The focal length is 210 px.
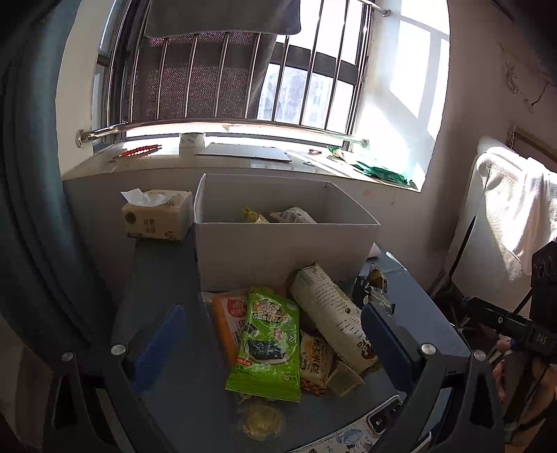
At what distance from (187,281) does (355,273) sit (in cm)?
29.7

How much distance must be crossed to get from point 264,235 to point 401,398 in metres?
0.293

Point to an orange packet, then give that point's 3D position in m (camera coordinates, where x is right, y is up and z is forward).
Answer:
[228, 324], at (-0.054, -0.099, 0.236)

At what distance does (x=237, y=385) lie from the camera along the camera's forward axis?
0.167 metres

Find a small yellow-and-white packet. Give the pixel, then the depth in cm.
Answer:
(315, 362), 22.0 cm

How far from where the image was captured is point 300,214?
0.434m

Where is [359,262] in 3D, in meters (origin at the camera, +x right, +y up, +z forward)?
(0.152, -0.039, 0.364)

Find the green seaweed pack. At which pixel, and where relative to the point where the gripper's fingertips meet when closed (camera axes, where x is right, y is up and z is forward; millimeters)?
(266, 340), offset (-8, -74, 88)

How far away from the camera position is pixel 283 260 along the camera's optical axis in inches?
12.09

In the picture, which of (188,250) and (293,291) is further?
(188,250)

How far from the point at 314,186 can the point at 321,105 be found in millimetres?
622

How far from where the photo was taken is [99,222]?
0.441 meters

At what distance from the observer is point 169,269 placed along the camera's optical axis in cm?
33.6

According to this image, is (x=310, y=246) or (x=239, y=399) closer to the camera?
(x=239, y=399)

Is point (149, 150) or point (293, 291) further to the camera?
point (149, 150)

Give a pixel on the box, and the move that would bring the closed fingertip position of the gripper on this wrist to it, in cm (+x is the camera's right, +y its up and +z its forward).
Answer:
(279, 251), offset (0.6, 2.1, 16.5)

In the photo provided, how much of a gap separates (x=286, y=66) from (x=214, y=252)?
0.885 meters

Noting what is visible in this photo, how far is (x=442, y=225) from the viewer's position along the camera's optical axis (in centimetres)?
81.6

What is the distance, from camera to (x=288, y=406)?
7.30 inches

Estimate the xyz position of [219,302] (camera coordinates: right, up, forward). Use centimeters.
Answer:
(-6.8, -7.6, 25.5)

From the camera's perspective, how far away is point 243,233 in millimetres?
267
